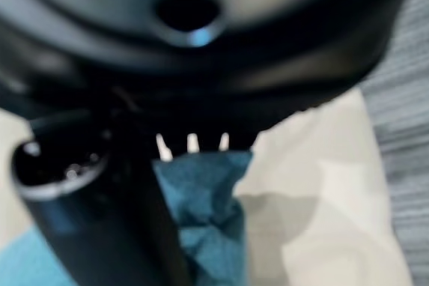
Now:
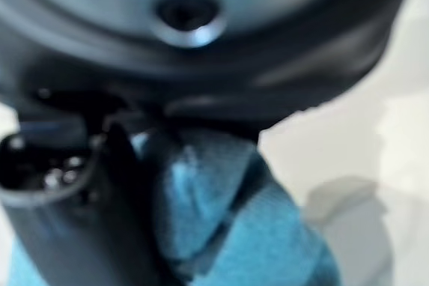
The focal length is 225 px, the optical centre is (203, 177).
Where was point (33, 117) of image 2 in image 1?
on the gripper
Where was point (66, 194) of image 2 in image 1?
moved
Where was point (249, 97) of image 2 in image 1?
on the gripper
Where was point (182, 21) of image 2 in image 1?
on the gripper
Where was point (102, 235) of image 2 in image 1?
on the gripper
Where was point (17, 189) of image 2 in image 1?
on the gripper
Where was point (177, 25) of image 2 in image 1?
on the gripper
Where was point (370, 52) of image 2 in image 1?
on the gripper
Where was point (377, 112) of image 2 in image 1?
[315, 253]
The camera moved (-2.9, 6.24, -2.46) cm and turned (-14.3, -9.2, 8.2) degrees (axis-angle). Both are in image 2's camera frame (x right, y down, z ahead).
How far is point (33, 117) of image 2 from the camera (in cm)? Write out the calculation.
Same point in image 1: it moves with the camera, so can't triangulate
Depth by eye ≈ 5.4 cm
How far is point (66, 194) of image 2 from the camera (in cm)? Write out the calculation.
Same point in image 1: it moved, so can't triangulate
Depth by eye ≈ 5.4 cm
